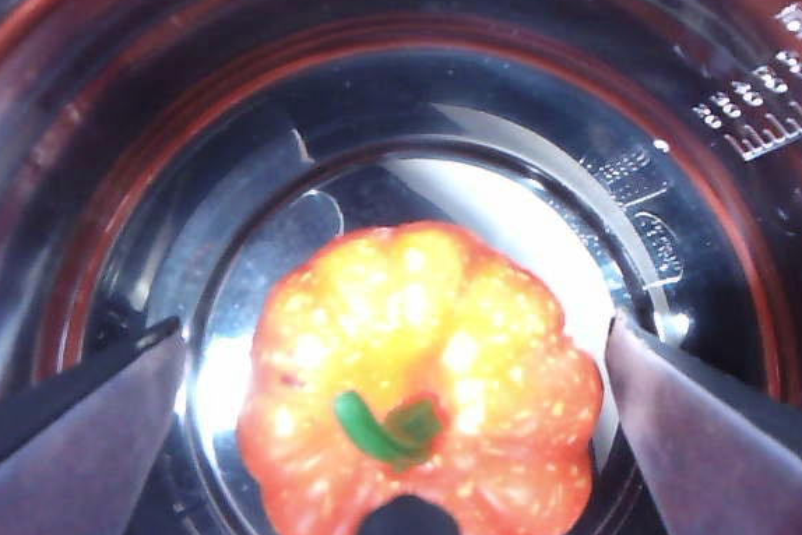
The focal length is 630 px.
[request] Is the shiny pot at (723, 62) closer to the image's left edge than to its right edge?
[reply] no
[request] The shiny pot at (723, 62) sits toward which compass direction, west or east, if this photo was taken with the camera level and looking south?
[reply] west
